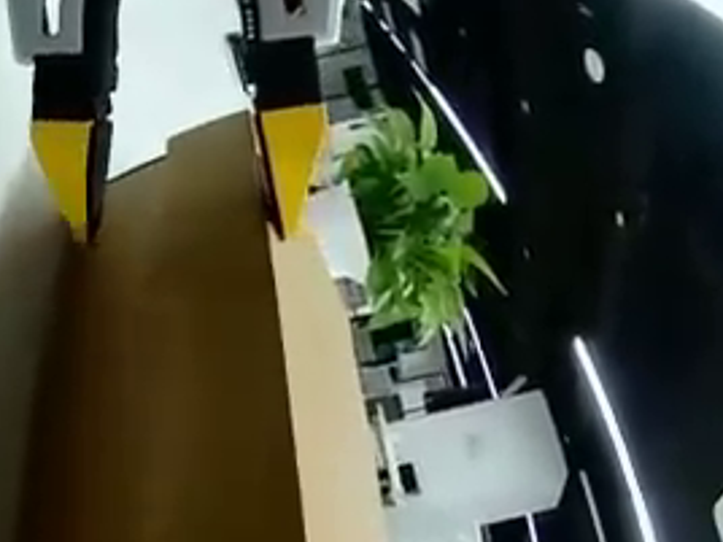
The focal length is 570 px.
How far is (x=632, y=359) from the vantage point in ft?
12.94

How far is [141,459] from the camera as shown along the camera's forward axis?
5.30 inches

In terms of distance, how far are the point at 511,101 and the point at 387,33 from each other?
2489mm

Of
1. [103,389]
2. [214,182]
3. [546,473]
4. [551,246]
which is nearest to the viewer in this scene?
[103,389]

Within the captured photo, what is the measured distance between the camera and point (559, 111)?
14.131ft

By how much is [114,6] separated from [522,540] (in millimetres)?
6315

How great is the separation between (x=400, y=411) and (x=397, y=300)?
517.7 cm

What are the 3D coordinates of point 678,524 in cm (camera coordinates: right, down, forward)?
(237.6, 155.9, 332.1)

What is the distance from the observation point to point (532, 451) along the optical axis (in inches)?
220.23

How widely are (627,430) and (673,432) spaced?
0.62 metres

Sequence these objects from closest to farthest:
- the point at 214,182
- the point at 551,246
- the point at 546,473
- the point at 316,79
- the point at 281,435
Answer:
1. the point at 281,435
2. the point at 316,79
3. the point at 214,182
4. the point at 551,246
5. the point at 546,473

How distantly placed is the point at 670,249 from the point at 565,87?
1.51 meters

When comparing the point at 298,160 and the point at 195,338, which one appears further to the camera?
the point at 298,160

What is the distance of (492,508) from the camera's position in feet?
17.98

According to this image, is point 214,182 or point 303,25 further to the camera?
point 214,182

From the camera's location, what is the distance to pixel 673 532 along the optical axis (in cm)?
337.7

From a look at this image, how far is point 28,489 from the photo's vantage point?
14.8cm

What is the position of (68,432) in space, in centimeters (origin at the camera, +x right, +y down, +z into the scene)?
(-8.6, 4.6, 14.7)

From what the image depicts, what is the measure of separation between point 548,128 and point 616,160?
90.5 centimetres

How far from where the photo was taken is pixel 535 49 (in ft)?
14.28

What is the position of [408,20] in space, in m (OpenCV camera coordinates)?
(0.710, -3.021, 6.384)

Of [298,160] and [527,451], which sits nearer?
[298,160]

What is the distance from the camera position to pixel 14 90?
0.709 feet
